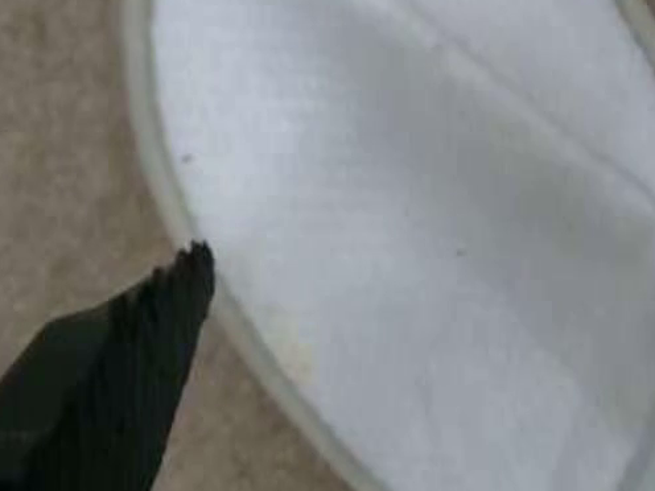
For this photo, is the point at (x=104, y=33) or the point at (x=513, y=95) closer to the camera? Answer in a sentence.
That's the point at (x=513, y=95).

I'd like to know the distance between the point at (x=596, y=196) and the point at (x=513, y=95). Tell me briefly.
Straight line: 1.0 inches.

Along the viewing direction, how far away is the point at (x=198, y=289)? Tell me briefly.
About 5.0 inches.

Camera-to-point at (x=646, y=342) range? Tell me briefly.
Looks like 5.5 inches.

